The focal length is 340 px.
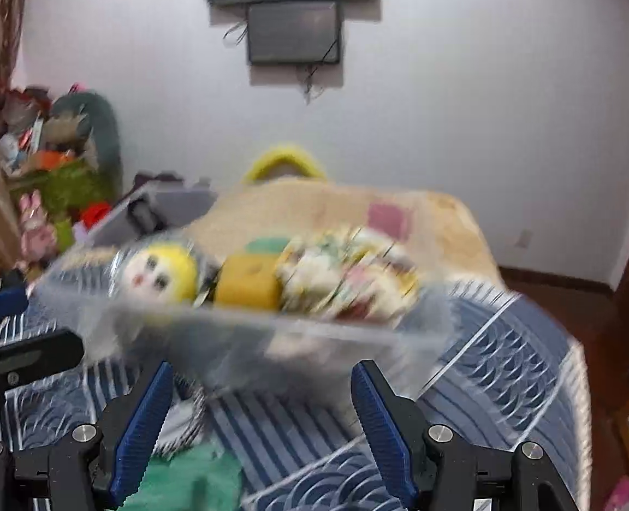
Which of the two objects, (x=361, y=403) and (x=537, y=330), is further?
(x=537, y=330)

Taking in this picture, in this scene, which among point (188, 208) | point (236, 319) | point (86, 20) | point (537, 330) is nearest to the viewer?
point (236, 319)

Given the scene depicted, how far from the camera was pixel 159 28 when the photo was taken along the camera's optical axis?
124.2 centimetres

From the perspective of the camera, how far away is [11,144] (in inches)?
48.28

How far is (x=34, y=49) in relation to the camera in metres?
1.229

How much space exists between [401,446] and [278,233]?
0.615 meters

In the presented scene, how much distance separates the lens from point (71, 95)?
1327 mm

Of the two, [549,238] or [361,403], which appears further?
[549,238]

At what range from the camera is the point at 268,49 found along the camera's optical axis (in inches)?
48.66

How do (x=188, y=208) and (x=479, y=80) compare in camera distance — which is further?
(x=479, y=80)

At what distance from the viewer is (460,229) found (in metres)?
0.748

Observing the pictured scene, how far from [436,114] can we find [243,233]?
116.0cm

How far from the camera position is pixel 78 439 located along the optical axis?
0.057 m

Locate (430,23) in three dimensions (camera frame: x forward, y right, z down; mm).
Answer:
(1159, 547, -1008)

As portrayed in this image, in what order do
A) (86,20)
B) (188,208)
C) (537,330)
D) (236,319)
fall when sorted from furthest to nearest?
(86,20) > (188,208) > (537,330) > (236,319)

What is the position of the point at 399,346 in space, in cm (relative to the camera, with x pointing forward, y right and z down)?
(14.6, 3.9, 4.0)

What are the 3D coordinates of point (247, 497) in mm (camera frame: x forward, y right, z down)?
(143, -31, 127)

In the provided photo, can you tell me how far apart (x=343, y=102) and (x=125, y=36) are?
3.761 feet

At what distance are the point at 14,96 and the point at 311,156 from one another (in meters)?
1.711

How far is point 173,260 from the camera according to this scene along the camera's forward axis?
18.4 centimetres

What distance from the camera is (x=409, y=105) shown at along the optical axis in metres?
1.356

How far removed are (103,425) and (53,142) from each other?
6.370ft

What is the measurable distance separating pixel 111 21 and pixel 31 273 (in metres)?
1.361
